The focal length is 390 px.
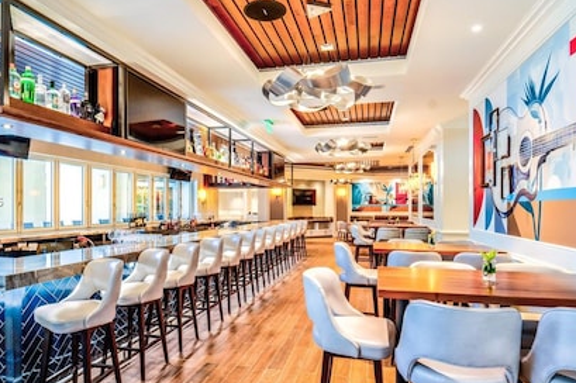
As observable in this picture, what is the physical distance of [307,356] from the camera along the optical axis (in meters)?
3.69

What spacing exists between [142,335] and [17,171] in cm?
465

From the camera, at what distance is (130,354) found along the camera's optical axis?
3.41 m

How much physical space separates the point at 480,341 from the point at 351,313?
1109 millimetres

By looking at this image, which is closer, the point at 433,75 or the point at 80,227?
the point at 433,75

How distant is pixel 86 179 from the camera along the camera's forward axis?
7.61 m

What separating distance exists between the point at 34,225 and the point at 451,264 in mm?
6524

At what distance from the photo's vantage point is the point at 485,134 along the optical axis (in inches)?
188

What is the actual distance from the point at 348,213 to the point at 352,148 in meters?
10.5

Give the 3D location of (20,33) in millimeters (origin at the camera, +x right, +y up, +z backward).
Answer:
(-2026, 1192, -2908)

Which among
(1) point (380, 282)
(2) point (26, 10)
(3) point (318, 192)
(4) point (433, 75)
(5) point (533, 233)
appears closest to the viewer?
(1) point (380, 282)

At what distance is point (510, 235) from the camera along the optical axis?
3.97 metres

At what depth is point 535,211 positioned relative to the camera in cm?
338

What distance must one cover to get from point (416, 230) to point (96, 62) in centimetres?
526

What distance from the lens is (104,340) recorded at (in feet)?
11.2

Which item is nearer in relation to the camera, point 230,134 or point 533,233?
point 533,233

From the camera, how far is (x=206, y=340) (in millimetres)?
4093

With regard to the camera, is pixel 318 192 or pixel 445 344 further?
pixel 318 192

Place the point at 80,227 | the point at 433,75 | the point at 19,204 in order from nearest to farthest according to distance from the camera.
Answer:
the point at 433,75 < the point at 19,204 < the point at 80,227

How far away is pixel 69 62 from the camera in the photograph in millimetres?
3546

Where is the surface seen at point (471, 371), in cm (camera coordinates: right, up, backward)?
(86, -85, -186)

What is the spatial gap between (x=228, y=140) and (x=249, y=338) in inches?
153

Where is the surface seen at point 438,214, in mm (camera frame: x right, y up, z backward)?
(2859, -458, -7567)
